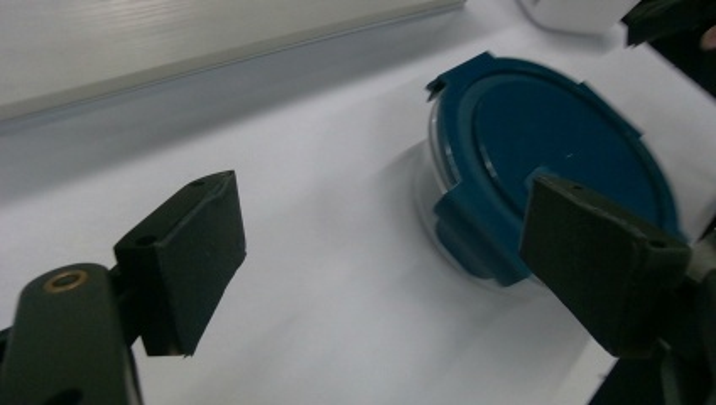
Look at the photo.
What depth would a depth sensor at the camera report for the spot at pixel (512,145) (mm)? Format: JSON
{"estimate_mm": 187}
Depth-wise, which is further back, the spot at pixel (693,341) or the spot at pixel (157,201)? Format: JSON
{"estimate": "spot at pixel (157,201)"}
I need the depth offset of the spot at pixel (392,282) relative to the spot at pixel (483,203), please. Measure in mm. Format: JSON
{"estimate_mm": 46}
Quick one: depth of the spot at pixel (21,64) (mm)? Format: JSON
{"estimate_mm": 190}
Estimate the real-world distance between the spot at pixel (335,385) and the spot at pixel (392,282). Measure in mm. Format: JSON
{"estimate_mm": 63}
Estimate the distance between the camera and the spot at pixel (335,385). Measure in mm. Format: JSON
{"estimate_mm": 176}
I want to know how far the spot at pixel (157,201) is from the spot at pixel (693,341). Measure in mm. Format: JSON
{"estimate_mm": 209}
